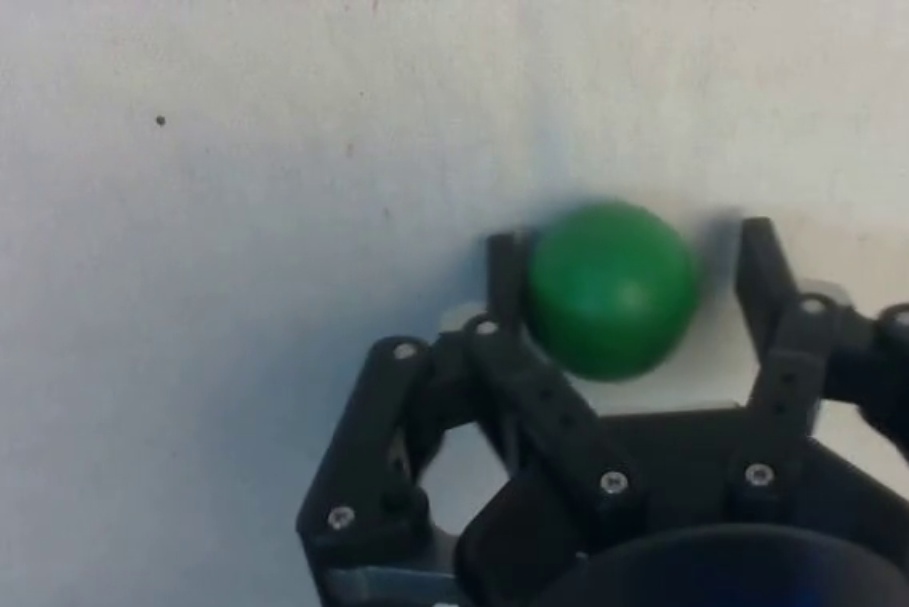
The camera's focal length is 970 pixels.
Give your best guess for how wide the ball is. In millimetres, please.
43
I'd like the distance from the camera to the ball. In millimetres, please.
228
